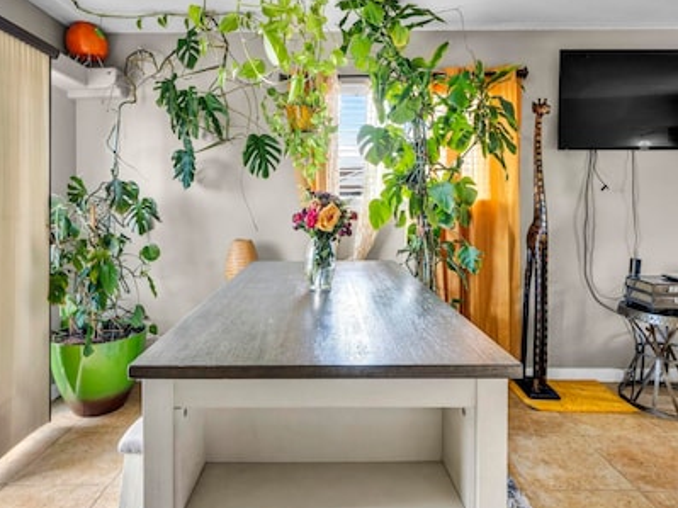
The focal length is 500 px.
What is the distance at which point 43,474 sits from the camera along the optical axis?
218 cm

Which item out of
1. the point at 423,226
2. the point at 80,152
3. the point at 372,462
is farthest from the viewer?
the point at 80,152

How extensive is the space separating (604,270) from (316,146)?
2039 millimetres

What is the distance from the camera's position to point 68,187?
269cm

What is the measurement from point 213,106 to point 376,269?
4.08 feet

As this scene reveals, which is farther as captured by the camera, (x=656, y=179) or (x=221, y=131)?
(x=656, y=179)

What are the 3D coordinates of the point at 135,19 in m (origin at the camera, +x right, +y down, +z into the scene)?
(-1.23, -1.42, 2.83)

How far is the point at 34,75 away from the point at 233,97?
1.15 meters

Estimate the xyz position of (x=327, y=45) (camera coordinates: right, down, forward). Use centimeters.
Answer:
(-8, -138, 318)

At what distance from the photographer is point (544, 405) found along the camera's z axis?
2982 mm

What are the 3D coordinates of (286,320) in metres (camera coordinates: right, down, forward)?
(-0.14, 0.17, 1.29)

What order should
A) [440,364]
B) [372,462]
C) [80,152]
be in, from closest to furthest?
[440,364], [372,462], [80,152]

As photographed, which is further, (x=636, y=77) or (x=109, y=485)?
(x=636, y=77)

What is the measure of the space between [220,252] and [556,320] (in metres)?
2.24

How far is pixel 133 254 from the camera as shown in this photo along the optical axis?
3195mm

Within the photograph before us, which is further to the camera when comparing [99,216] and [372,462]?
[99,216]

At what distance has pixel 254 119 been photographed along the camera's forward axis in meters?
3.11

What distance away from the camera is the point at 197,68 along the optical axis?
10.1 feet

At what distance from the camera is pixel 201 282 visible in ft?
10.6

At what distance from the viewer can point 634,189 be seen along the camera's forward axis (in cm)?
328

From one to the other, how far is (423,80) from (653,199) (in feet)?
6.51

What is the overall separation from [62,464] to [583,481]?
7.51 ft
